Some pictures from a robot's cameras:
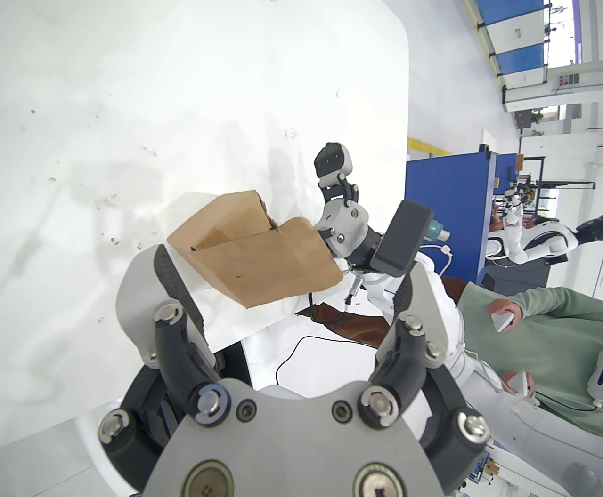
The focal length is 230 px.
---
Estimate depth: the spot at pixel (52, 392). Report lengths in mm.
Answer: about 183 millimetres
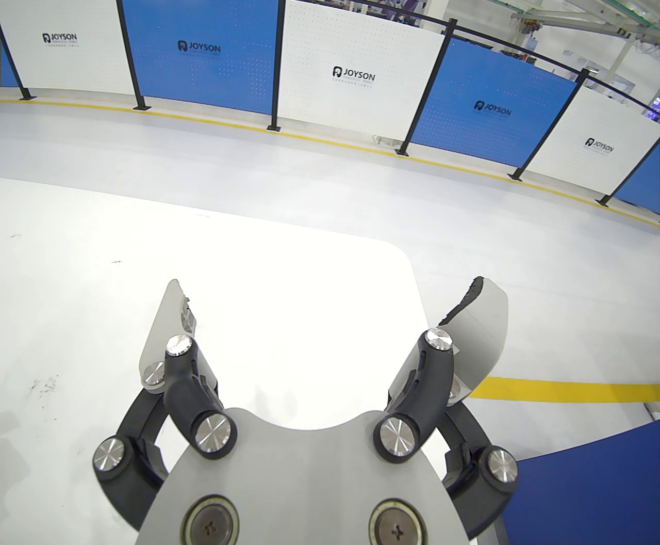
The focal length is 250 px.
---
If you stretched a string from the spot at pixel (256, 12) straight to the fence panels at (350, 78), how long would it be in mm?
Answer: about 905 millimetres
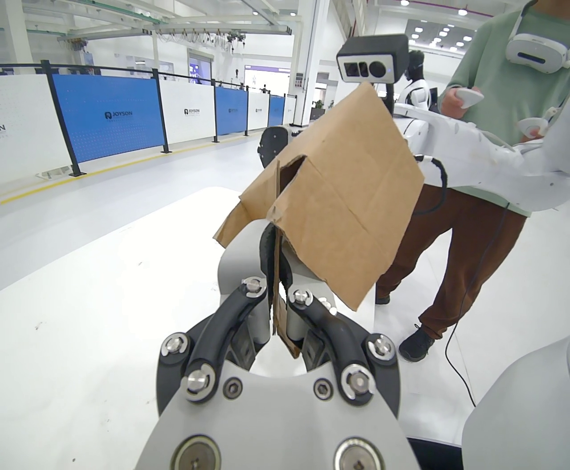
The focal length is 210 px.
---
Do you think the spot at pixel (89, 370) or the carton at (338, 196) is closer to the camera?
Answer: the carton at (338, 196)
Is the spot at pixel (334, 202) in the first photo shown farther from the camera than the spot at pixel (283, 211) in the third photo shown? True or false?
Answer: true
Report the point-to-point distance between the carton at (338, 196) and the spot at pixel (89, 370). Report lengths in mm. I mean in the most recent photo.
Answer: about 358 millimetres
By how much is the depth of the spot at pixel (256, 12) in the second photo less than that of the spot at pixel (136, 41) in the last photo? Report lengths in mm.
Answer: 2213 millimetres
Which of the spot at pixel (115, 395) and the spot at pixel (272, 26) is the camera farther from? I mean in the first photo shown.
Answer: the spot at pixel (272, 26)
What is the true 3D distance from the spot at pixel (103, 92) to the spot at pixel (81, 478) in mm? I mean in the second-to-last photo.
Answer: about 3566 millimetres
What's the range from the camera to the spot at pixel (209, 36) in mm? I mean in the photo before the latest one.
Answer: about 2011 millimetres
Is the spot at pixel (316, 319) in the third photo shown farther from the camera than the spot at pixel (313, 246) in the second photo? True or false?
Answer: false
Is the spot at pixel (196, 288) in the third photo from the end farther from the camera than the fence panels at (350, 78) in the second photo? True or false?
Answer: false
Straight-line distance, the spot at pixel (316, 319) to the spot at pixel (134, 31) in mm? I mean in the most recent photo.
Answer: about 6623 millimetres
